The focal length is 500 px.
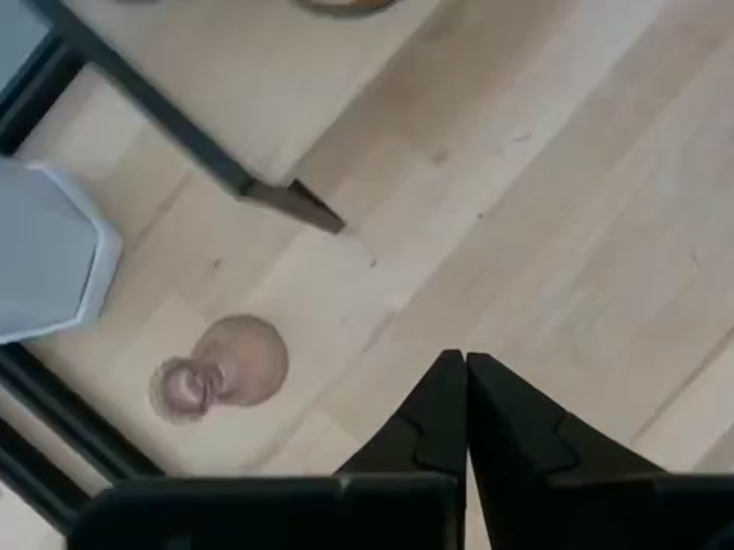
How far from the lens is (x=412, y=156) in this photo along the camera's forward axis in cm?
35.7

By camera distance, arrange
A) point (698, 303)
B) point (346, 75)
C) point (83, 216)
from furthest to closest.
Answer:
point (83, 216)
point (698, 303)
point (346, 75)

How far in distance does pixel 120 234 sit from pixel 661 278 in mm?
403

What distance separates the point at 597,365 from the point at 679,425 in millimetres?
74

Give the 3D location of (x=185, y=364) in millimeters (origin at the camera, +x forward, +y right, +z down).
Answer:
(387, -136, 68)

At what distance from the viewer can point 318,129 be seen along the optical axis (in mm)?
217

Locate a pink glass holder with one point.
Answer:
(211, 368)

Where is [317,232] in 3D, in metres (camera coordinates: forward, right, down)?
(0.371, -0.036, -0.031)

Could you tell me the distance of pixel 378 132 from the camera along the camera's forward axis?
36.0 cm

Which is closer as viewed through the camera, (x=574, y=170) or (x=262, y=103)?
(x=262, y=103)

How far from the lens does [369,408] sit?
371 millimetres

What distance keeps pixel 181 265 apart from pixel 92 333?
91 mm

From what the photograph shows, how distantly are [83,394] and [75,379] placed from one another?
0.013 m

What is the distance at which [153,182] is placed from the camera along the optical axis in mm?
389

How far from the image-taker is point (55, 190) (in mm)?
369

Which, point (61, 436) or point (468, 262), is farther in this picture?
point (61, 436)

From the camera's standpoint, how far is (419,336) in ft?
1.190

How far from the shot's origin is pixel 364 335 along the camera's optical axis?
0.369 m
